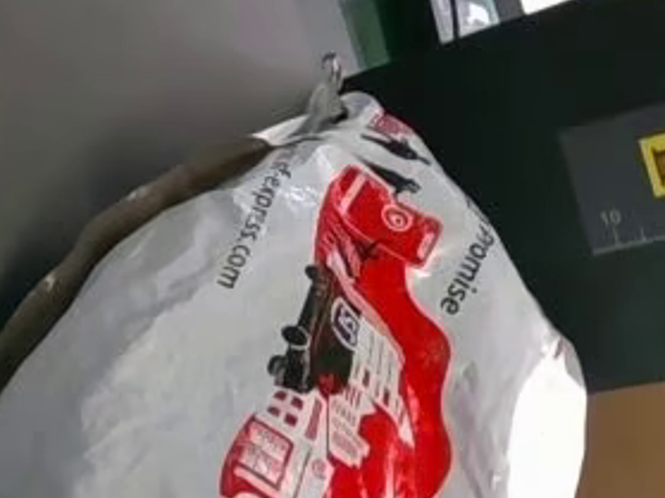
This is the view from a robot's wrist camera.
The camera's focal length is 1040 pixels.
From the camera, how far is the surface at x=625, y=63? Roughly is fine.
371 millimetres
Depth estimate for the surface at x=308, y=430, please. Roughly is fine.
230 millimetres
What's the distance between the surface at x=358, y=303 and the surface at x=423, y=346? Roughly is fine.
27 millimetres
